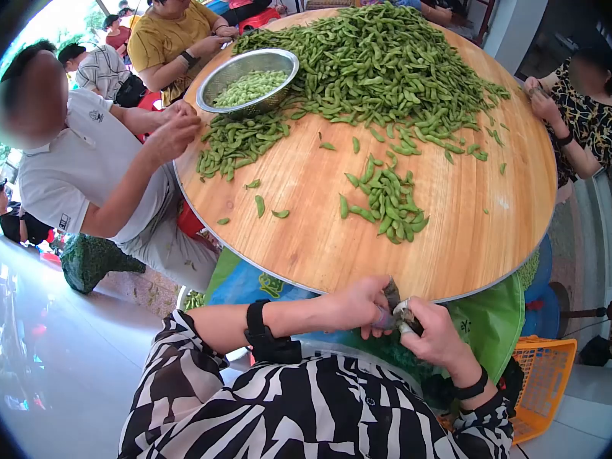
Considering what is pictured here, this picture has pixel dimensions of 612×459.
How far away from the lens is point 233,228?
16.27 inches

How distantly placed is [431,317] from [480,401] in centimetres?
17.9

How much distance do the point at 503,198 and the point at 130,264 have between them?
1.713 meters

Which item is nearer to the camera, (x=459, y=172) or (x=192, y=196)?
(x=459, y=172)

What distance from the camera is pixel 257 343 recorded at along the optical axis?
0.270m

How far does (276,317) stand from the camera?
0.269m

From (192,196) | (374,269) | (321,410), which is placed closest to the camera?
(321,410)

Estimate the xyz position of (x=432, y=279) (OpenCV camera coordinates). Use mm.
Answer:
(209, 81, 341)

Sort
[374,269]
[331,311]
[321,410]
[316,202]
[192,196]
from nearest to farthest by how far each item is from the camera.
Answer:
[321,410], [331,311], [374,269], [316,202], [192,196]

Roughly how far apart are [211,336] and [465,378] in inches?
13.76

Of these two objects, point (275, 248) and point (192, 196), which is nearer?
point (275, 248)

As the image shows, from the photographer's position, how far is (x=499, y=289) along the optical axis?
0.359 m

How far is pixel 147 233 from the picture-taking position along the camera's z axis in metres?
0.625

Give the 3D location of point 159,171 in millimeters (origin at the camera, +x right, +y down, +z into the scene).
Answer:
(-470, -191, 631)

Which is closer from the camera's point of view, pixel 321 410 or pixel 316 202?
pixel 321 410

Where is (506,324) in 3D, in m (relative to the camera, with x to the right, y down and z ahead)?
(0.394, 0.183, 0.306)

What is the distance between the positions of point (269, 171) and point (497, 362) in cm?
59.4

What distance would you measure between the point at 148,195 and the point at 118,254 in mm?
840

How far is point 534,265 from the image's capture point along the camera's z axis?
614 mm

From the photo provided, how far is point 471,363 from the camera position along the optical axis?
0.737 ft

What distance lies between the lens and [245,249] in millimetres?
398

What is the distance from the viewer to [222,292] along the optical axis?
1.597 ft

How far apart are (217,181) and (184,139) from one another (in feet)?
0.388
